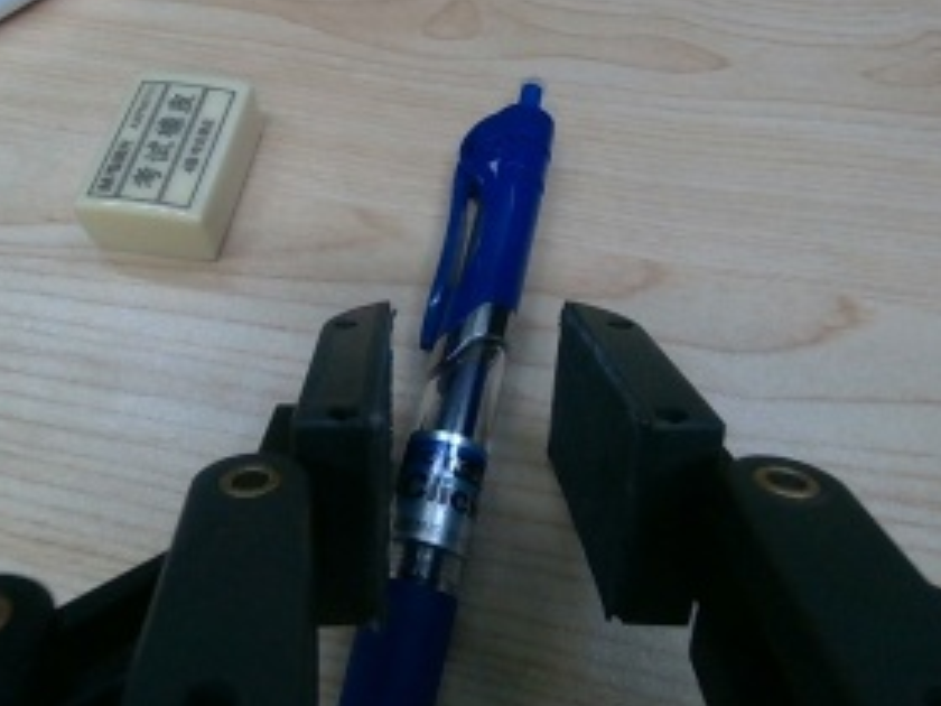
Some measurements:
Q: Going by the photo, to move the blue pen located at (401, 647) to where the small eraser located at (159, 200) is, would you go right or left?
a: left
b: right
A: a
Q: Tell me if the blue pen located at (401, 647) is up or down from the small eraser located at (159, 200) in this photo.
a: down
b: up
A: a
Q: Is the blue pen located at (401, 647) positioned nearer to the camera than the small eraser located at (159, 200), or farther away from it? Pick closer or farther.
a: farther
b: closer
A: b
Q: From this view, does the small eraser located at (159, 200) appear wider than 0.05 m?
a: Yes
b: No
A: b
